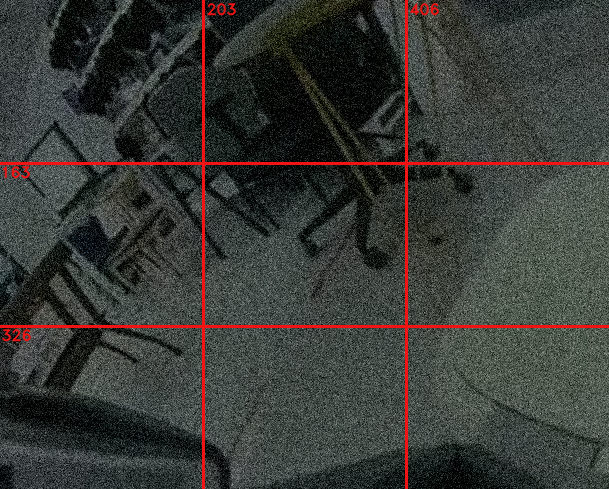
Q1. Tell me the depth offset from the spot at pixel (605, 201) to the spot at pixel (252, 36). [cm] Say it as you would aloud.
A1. Nineteen centimetres.

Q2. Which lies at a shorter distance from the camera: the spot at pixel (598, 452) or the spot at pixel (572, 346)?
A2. The spot at pixel (598, 452).

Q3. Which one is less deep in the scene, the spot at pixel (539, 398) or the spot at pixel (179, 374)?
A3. The spot at pixel (539, 398).

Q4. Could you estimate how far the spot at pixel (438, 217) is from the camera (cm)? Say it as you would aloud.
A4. One hundred seven centimetres.

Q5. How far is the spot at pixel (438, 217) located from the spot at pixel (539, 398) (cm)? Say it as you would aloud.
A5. Ninety-seven centimetres.

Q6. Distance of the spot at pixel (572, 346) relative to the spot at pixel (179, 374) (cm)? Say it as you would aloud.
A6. One hundred fifty-three centimetres.

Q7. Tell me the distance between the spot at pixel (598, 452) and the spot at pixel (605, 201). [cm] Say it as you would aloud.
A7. Twenty centimetres.

